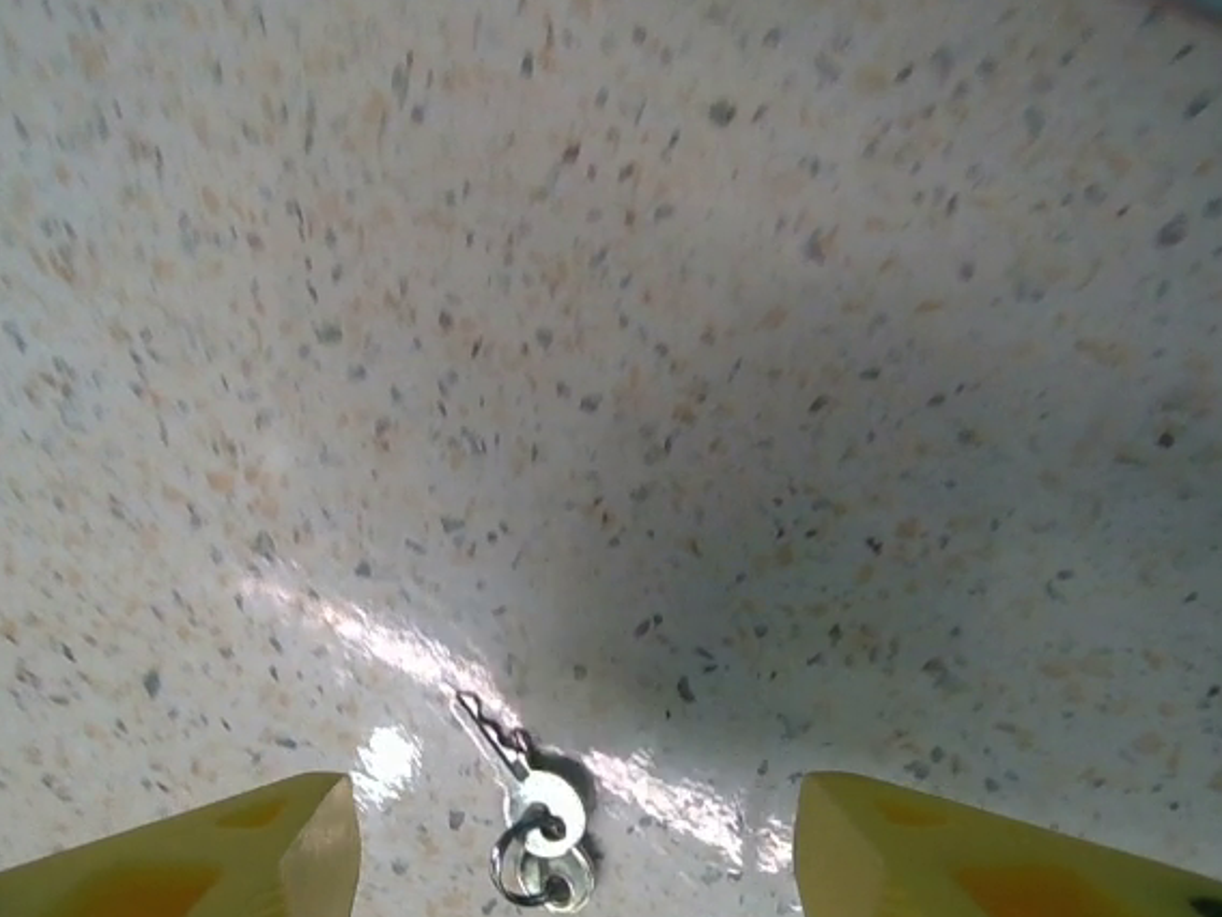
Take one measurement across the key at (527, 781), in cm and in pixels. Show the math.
Physical size ≈ 2.9 cm
Edges: (473, 693), (569, 849)
Size in pixels = √((569 - 473)² + (849 - 693)²) = 183 px
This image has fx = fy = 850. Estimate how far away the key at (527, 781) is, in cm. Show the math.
Depth = focal length × physical size / size in pixels = 850 × 2.9 / 183 = 13.5 cm
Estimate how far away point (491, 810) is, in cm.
14.2
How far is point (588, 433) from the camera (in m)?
0.13
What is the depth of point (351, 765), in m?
0.15
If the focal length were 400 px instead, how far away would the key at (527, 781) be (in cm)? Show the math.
Depth = focal length × physical size / size in pixels = 400 × 2.9 / 183 = 6.3 cm
